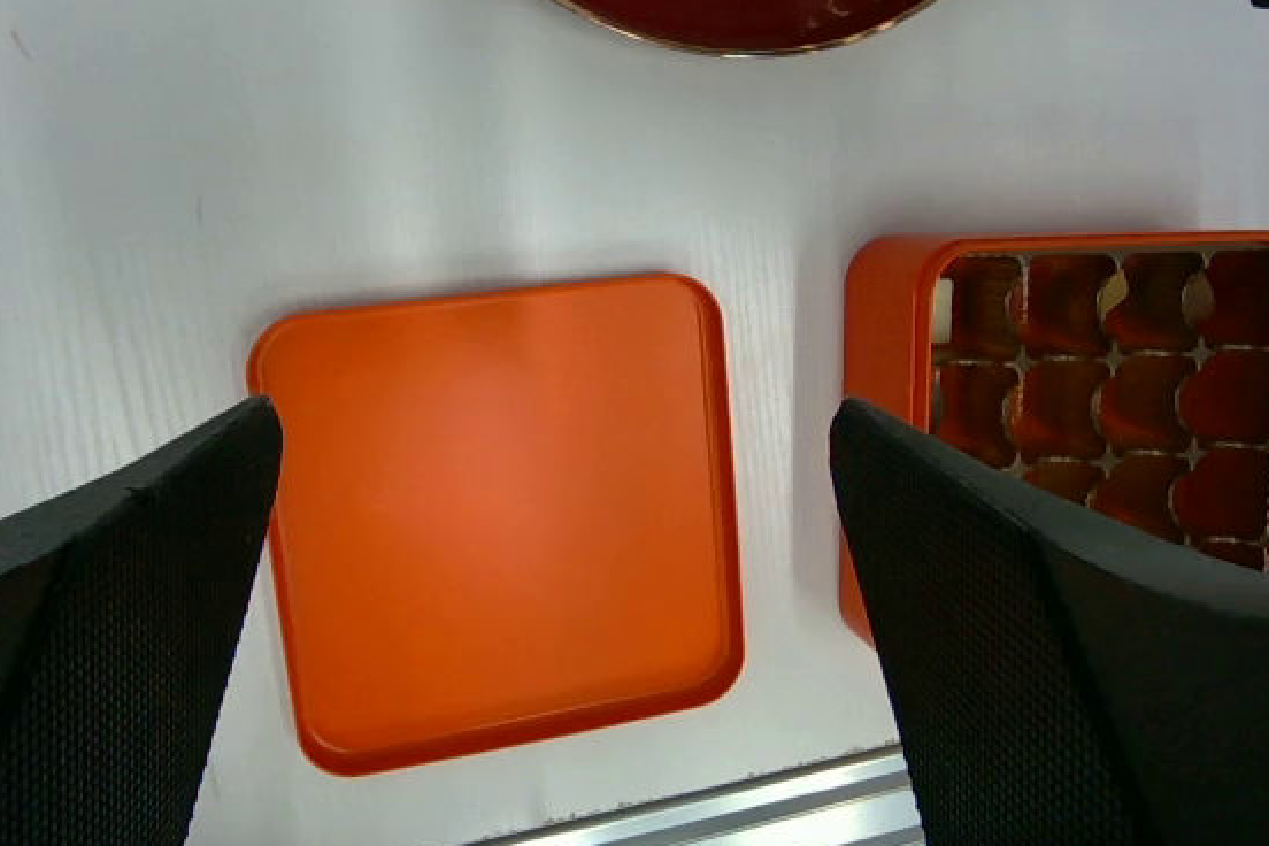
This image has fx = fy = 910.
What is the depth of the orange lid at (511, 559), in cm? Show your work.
Physical span ~ 18.7 cm
Endpoints: (477, 294), (535, 739)
Span in the image = sqrt((535 - 477)**2 + (739 - 294)**2) = 449 px
Distance from the camera = focal length * physical span / span in the image = 910 * 18.7 / 449 = 37.9 cm
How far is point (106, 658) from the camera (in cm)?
9.3
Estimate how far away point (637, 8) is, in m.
0.348
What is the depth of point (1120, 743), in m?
0.073
